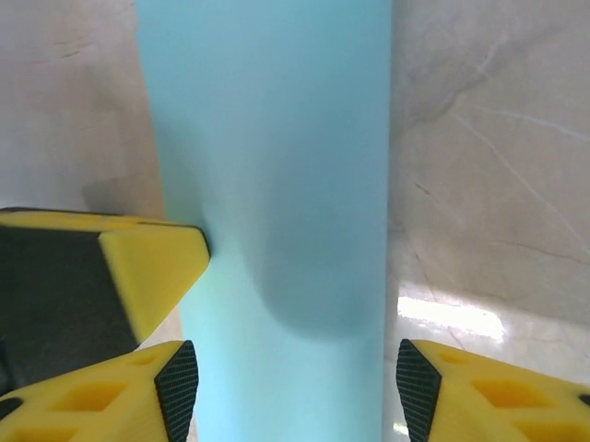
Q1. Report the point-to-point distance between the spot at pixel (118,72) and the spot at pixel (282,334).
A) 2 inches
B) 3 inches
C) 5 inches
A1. C

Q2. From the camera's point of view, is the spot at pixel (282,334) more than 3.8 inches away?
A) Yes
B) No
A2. A

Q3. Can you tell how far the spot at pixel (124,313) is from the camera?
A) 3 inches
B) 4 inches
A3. B

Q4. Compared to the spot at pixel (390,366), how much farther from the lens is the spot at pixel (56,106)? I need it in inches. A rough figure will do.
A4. 1 inch

